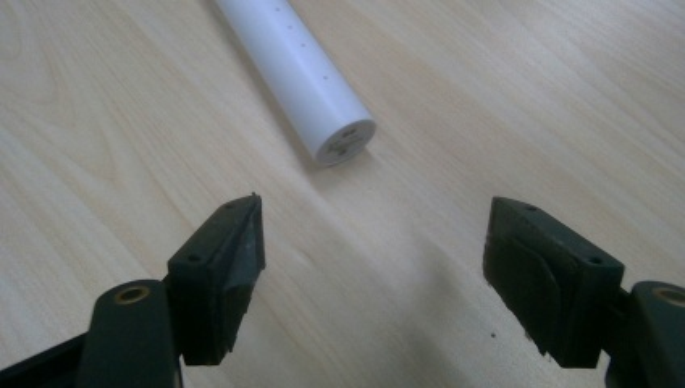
What's the straight distance from point (236,144) over to point (577,361) in cm?
=> approx 12.3 centimeters
distance from camera to point (199,123) in cm?
=> Roughly 14.1 centimeters from the viewpoint.
Depth reading at point (236,144) in cm?
=> I'd say 13.8 centimeters.
Estimate the real-world distance between point (39,99) and point (595,96). (Unit: cm)
=> They're about 23.7 centimeters apart.
depth from camera for point (595,96)
(Unit: cm)
=> Roughly 15.6 centimeters.
